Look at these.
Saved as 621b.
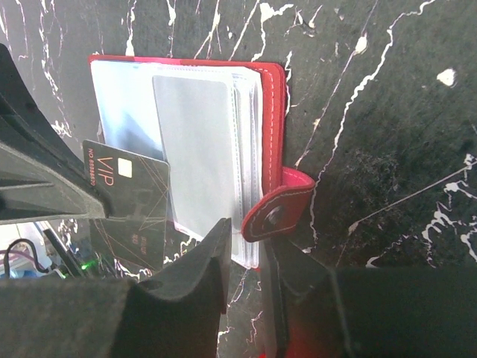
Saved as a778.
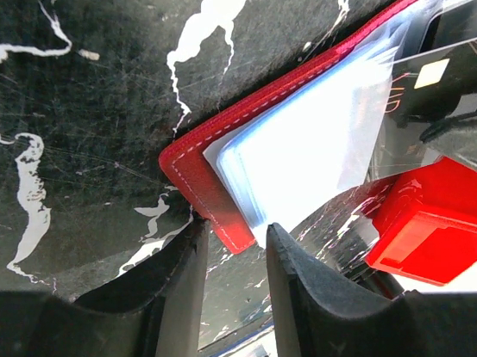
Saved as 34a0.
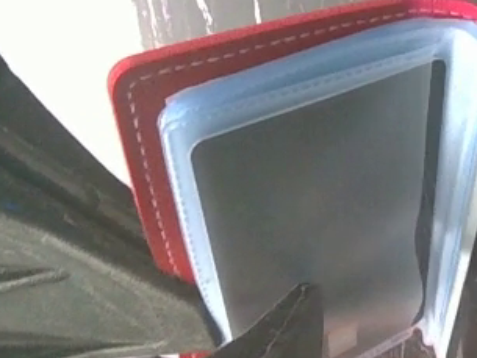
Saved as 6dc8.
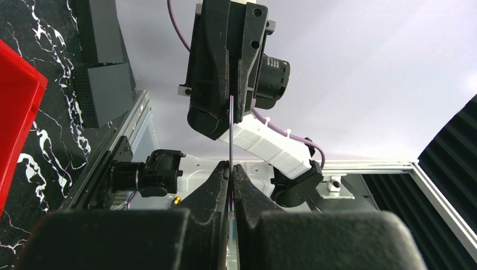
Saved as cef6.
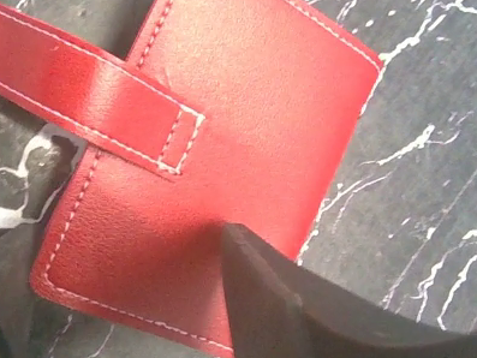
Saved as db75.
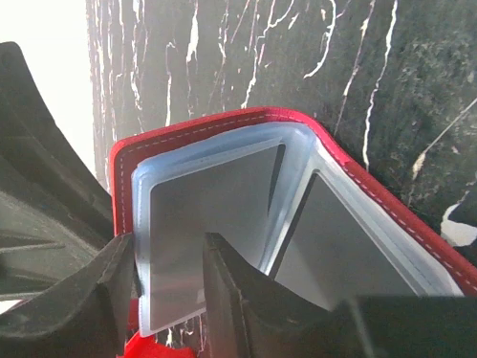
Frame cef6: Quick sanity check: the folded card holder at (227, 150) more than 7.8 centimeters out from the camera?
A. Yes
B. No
A. Yes
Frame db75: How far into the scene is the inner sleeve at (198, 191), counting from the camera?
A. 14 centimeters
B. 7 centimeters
A. 14 centimeters
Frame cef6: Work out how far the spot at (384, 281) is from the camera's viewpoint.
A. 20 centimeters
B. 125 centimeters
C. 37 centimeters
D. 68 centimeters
A. 20 centimeters
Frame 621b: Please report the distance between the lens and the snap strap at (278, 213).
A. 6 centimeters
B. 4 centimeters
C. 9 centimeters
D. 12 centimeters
D. 12 centimeters
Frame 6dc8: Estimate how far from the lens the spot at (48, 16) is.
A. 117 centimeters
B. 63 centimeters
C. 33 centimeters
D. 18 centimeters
C. 33 centimeters
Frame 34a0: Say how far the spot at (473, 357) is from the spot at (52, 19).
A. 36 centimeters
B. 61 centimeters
B. 61 centimeters
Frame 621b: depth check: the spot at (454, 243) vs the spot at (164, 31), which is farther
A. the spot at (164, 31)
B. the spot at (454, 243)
A. the spot at (164, 31)
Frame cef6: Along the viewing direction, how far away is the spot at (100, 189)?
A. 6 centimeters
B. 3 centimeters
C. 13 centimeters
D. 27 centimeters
C. 13 centimeters
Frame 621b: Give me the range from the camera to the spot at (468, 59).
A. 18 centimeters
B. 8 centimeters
B. 8 centimeters
